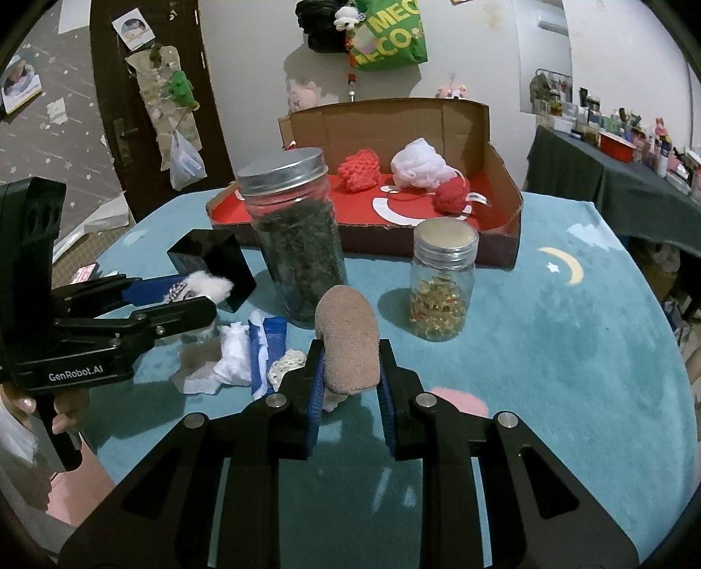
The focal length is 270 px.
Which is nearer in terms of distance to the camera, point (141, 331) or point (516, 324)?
point (141, 331)

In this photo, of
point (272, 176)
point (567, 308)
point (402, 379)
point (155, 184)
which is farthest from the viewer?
point (155, 184)

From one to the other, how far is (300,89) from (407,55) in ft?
1.968

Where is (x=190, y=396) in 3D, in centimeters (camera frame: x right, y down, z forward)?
(-12.0, 8.9, 16.7)

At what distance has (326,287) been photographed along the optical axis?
18.9 centimetres

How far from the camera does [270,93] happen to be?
1218 mm

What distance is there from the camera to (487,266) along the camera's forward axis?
236 mm

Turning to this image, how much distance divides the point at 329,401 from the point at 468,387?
88 millimetres

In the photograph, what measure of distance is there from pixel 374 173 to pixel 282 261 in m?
0.285

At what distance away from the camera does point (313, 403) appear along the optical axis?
0.252 feet

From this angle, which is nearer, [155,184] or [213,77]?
[155,184]

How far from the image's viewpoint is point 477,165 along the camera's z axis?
0.390 meters

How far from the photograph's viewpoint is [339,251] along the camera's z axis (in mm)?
188

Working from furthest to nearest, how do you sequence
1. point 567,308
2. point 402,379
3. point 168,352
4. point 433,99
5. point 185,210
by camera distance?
point 185,210
point 433,99
point 168,352
point 567,308
point 402,379

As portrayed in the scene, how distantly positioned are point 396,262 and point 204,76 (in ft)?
5.935

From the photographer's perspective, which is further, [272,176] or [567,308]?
[567,308]

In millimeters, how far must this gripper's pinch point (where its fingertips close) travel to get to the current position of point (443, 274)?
69

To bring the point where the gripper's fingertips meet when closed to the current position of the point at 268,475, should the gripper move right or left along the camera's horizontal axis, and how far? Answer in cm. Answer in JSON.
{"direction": "left", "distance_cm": 1.9}

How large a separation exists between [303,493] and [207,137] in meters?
1.808

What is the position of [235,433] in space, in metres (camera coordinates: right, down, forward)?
(-0.033, 0.045, 0.064)

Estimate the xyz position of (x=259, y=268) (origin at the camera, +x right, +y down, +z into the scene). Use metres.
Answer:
(-0.096, -0.011, 0.284)

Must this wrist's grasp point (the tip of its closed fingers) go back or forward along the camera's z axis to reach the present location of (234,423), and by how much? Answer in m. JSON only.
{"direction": "back", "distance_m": 0.060}

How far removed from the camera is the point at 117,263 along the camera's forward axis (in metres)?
0.378

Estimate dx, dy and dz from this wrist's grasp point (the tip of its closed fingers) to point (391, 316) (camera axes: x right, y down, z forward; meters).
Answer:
(0.033, -0.008, 0.079)

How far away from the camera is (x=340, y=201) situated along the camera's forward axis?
378 mm

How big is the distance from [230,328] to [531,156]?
1.423 meters

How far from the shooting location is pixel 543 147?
2.738 feet
